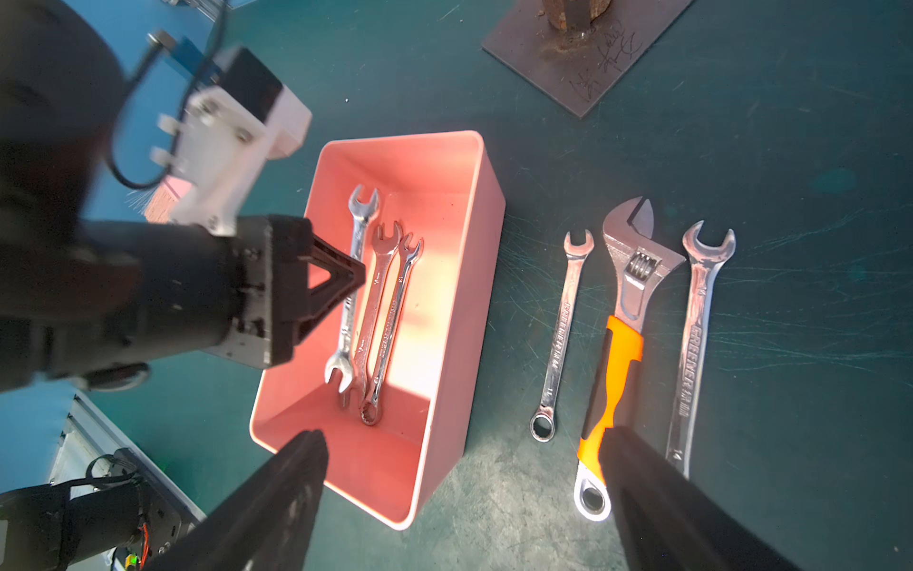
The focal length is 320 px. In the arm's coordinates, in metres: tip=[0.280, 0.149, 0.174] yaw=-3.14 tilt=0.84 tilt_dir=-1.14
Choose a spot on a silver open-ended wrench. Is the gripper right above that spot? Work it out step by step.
Silver open-ended wrench: at (543, 419)
Where the gripper would land: (548, 409)
Offset right in the picture: about -0.005 m
Offset up in the picture: about -0.007 m
Picture right, in the arm's axes = (cos(yaw), sin(yaw)) = (cos(-3.14), sin(-3.14)) = (-1.000, -0.002)
Picture up, in the arm's axes = (-sin(yaw), cos(yaw)) = (0.002, -1.000)
Move = offset right * picture right + offset up * picture up = -0.005 * (-1.000, -0.002) + (-0.007) * (0.002, -1.000) = (0.005, 0.007) m
Goal = tip + move = (0.280, 0.149) + (0.005, 0.007) = (0.285, 0.156) m
Distance to move = sqrt(0.005^2 + 0.007^2) = 0.009 m
Lined up (within 0.02 m)? 0.009 < 0.02, so yes
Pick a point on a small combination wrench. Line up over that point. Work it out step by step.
Small combination wrench: at (407, 254)
Where the gripper would land: (548, 409)
Offset right in the picture: about -0.127 m
Offset up in the picture: about 0.129 m
Picture right, in the arm's axes = (cos(yaw), sin(yaw)) = (cos(-3.14), sin(-3.14)) = (-1.000, -0.002)
Picture up, in the arm's axes = (-sin(yaw), cos(yaw)) = (0.002, -1.000)
Move = offset right * picture right + offset up * picture up = -0.127 * (-1.000, -0.002) + 0.129 * (0.002, -1.000) = (0.127, -0.129) m
Goal = tip + move = (0.280, 0.149) + (0.127, -0.129) = (0.407, 0.020) m
Distance to move = sqrt(0.127^2 + (-0.129)^2) = 0.181 m
Already lined up (within 0.02 m)? 0.181 >= 0.02, so no
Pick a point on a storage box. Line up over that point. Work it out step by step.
Storage box: at (432, 175)
Where the gripper would land: (548, 409)
Offset right in the picture: about -0.080 m
Offset up in the picture: about 0.180 m
Picture right, in the arm's axes = (cos(yaw), sin(yaw)) = (cos(-3.14), sin(-3.14)) = (-1.000, -0.002)
Picture up, in the arm's axes = (-sin(yaw), cos(yaw)) = (0.002, -1.000)
Move = offset right * picture right + offset up * picture up = -0.080 * (-1.000, -0.002) + 0.180 * (0.002, -1.000) = (0.080, -0.180) m
Goal = tip + move = (0.280, 0.149) + (0.080, -0.180) = (0.360, -0.031) m
Distance to move = sqrt(0.080^2 + (-0.180)^2) = 0.197 m
Already lined up (within 0.02 m)? 0.197 >= 0.02, so no
